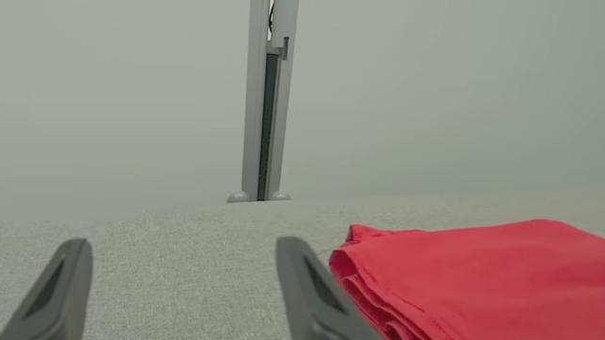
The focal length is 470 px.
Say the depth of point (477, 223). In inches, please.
The depth is 19.2 inches.
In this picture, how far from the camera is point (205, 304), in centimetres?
That's 30.8 centimetres.
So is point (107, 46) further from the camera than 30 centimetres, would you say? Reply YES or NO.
YES
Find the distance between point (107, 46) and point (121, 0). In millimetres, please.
Roughly 69 millimetres in a straight line.
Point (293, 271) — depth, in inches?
3.7 inches or so.
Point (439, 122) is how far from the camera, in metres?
0.906 metres, roughly.
